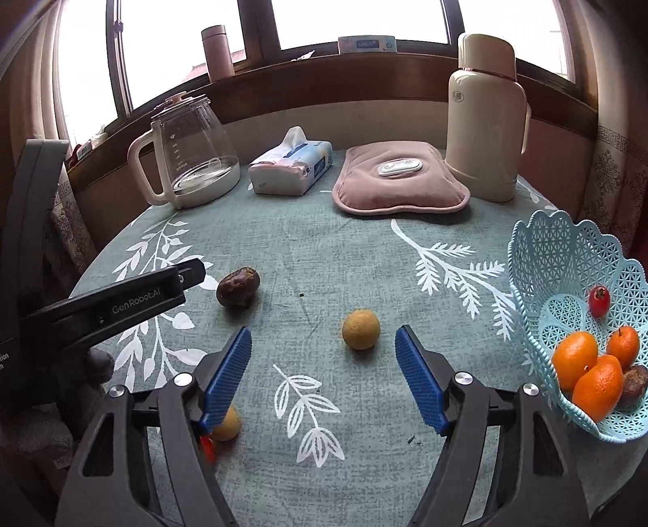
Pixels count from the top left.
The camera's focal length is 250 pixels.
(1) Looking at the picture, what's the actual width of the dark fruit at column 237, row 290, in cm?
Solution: about 2.9 cm
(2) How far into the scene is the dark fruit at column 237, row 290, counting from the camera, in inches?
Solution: about 7.5 in
